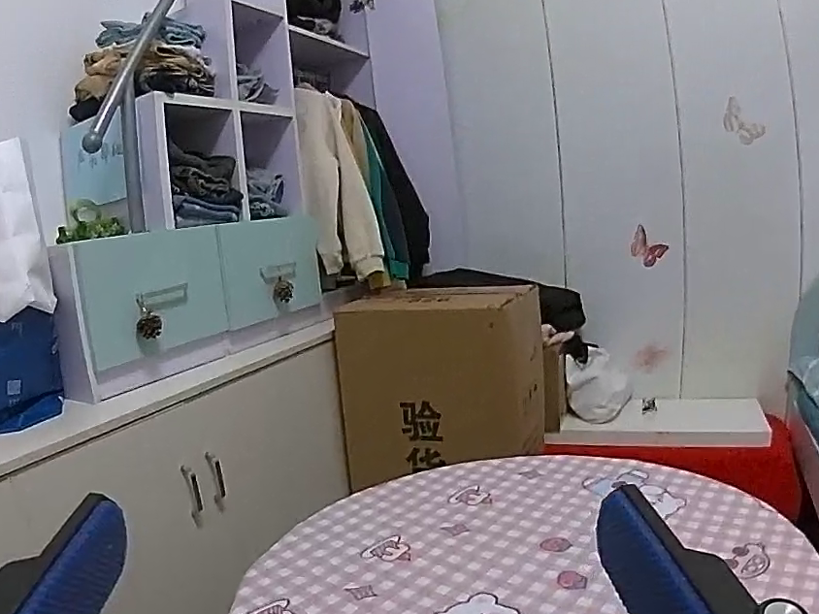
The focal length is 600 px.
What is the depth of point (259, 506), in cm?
124.7
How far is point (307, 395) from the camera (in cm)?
140.8
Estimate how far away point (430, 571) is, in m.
0.539
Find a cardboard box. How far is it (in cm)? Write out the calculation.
Location: (555, 391)
Edge pixels: (555, 348), (555, 433)
Span in pixels = 433 - 348 = 85 px
True span ≈ 24.4 cm
Distance from the camera = focal length * true span / span in pixels = 600 * 24.4 / 85 = 172.2 cm
